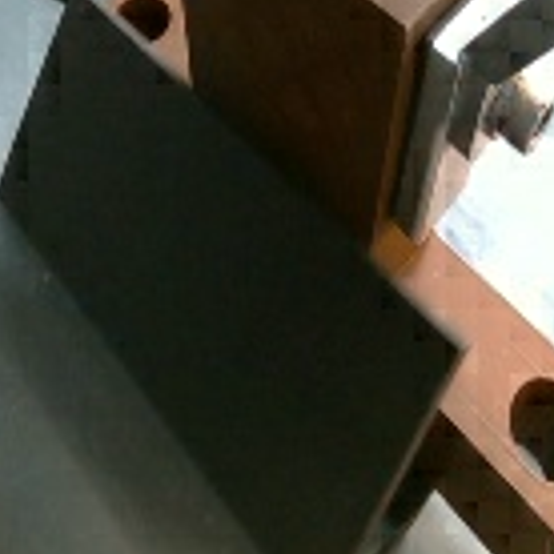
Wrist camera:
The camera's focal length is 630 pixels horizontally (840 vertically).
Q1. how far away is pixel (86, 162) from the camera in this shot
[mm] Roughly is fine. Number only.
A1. 155

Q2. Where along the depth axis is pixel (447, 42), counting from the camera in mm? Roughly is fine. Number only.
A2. 100

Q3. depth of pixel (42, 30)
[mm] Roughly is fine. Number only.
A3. 362

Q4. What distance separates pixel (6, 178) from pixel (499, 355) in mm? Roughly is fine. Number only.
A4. 133

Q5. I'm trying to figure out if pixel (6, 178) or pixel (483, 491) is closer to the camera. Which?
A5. pixel (483, 491)

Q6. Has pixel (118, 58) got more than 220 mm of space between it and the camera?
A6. No.

